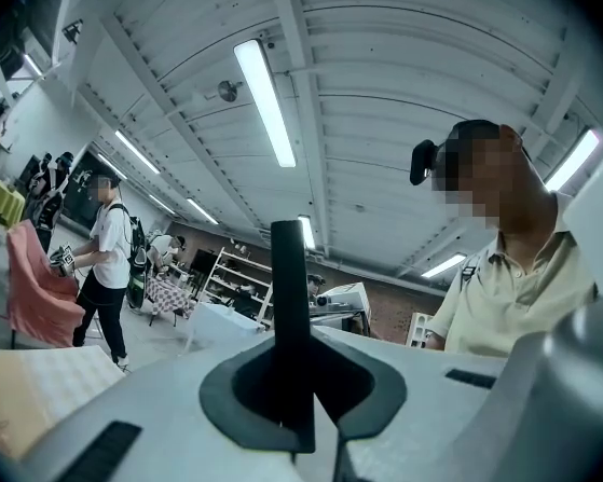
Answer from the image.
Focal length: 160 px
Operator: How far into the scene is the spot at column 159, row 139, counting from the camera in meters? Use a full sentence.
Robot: Looking through the camera, the spot at column 159, row 139 is about 2.28 metres away.
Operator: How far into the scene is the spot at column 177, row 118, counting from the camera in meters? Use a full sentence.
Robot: Looking through the camera, the spot at column 177, row 118 is about 1.67 metres away.
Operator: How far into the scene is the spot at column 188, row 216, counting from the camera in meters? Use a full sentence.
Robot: Looking through the camera, the spot at column 188, row 216 is about 5.08 metres away.
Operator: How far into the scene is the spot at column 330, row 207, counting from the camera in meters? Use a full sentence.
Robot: Looking through the camera, the spot at column 330, row 207 is about 2.77 metres away.
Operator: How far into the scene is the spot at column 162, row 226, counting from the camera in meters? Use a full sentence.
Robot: Looking through the camera, the spot at column 162, row 226 is about 4.88 metres away.
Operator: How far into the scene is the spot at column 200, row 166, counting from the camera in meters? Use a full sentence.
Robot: Looking through the camera, the spot at column 200, row 166 is about 2.82 metres away.
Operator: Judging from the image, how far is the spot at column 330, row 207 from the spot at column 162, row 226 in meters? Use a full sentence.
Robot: Measured in 3D, the distance from the spot at column 330, row 207 to the spot at column 162, row 226 is 5.96 metres.
